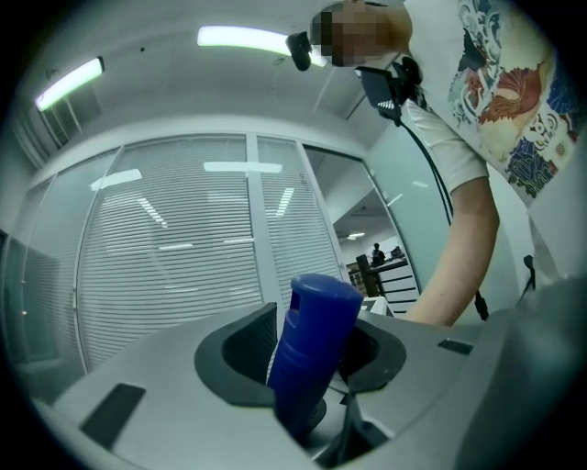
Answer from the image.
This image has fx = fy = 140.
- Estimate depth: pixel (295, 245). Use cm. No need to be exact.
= 87
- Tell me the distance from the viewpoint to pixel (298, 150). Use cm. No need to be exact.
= 122
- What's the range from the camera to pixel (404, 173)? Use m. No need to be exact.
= 1.30
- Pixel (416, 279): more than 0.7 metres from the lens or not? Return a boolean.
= true
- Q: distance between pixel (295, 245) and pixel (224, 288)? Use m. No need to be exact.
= 0.48
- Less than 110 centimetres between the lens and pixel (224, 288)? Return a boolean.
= true
